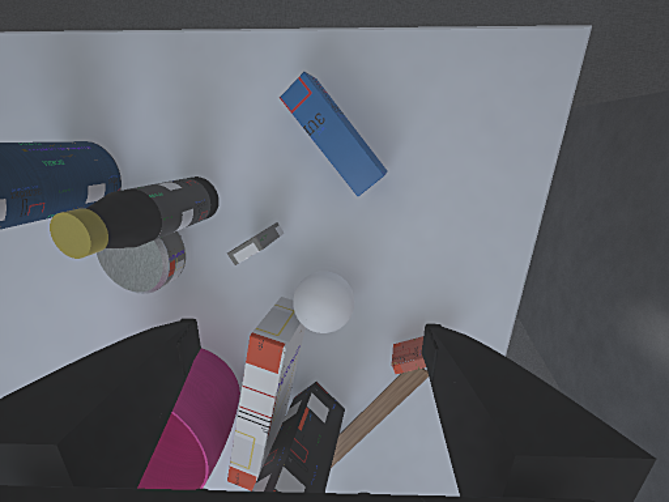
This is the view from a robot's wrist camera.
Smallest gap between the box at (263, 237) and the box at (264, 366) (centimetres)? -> 5.6 centimeters
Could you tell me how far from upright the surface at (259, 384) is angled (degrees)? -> 90°
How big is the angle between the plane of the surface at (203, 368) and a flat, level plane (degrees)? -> 77°
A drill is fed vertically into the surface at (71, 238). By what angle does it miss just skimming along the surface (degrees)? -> 90°
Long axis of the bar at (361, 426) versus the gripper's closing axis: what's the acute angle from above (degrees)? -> 58°
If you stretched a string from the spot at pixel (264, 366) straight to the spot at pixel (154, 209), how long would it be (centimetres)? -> 15.6 centimeters
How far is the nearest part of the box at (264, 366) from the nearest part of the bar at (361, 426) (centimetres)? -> 5.2 centimeters
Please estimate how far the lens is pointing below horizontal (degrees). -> 67°
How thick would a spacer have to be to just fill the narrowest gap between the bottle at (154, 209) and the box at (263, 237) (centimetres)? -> 4.4 centimeters
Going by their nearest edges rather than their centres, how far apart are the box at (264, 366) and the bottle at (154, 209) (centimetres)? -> 10.8 centimeters
